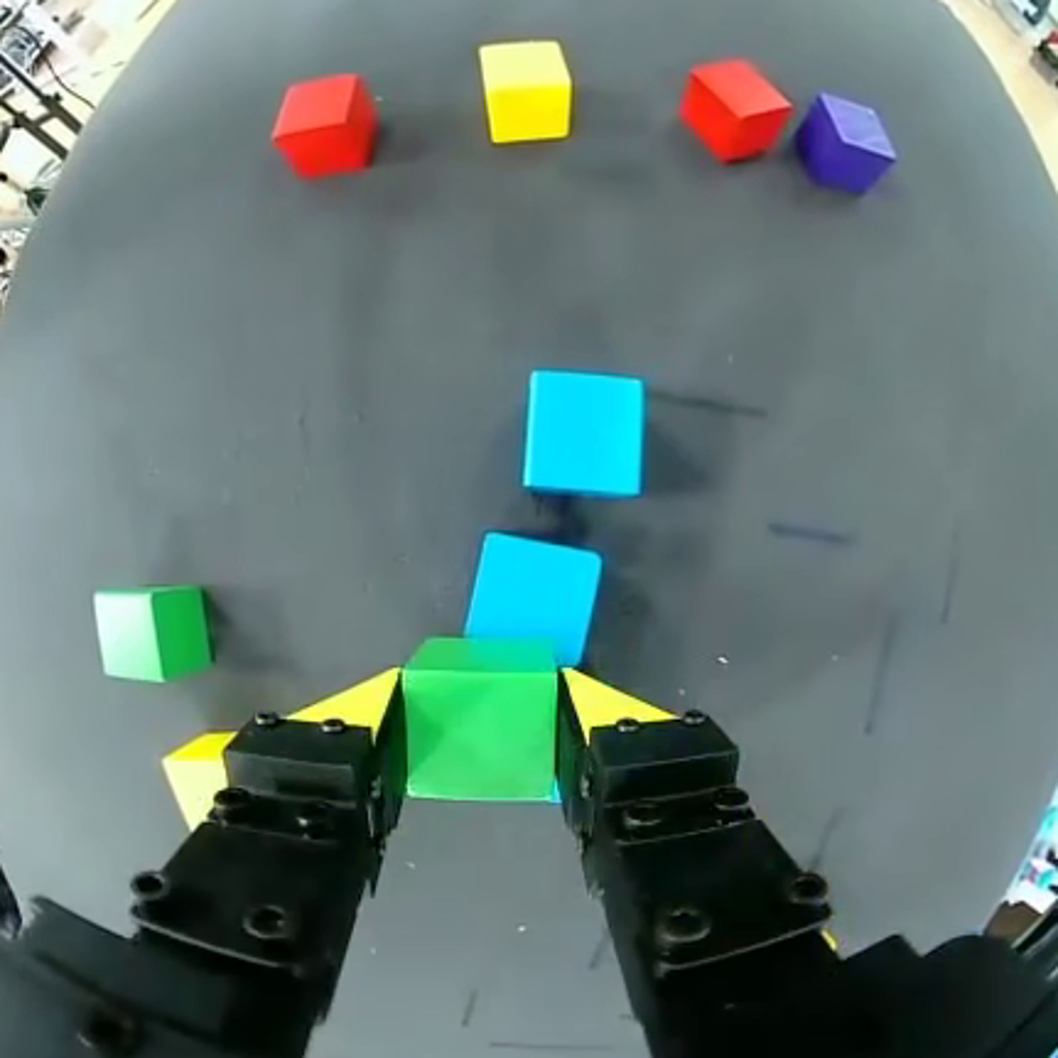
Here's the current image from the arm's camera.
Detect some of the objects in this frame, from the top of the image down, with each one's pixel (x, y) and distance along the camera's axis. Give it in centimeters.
yellow cube: [526, 84]; 14.1 cm
red cube: [737, 114]; 13.6 cm
red cube: [325, 126]; 14.5 cm
purple cube: [843, 146]; 13.4 cm
blue cube: [585, 430]; 12.9 cm
blue cube: [521, 587]; 12.7 cm

